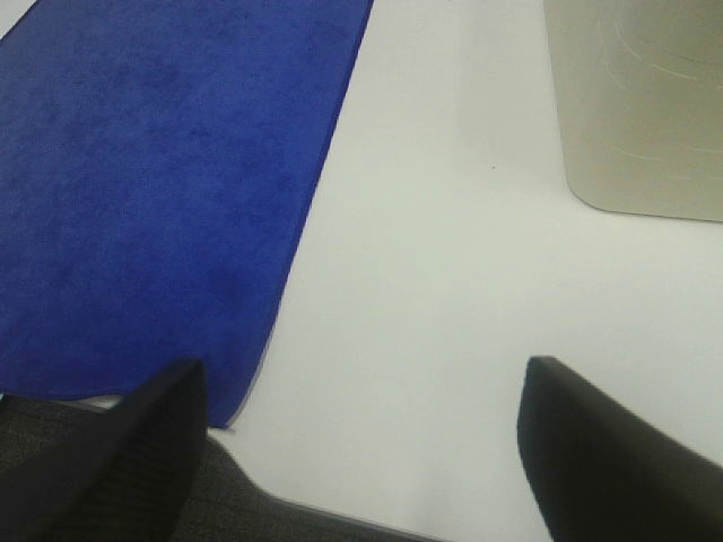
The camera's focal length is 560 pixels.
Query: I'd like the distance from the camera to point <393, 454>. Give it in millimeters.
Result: Around 334 mm
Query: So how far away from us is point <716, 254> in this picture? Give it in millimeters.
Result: Around 413 mm
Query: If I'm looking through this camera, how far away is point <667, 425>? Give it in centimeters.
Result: Around 34.3 cm
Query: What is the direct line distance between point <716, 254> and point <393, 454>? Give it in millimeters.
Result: Around 277 mm
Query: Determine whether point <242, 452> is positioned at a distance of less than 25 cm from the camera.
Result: No
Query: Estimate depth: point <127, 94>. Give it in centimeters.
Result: Around 51.0 cm
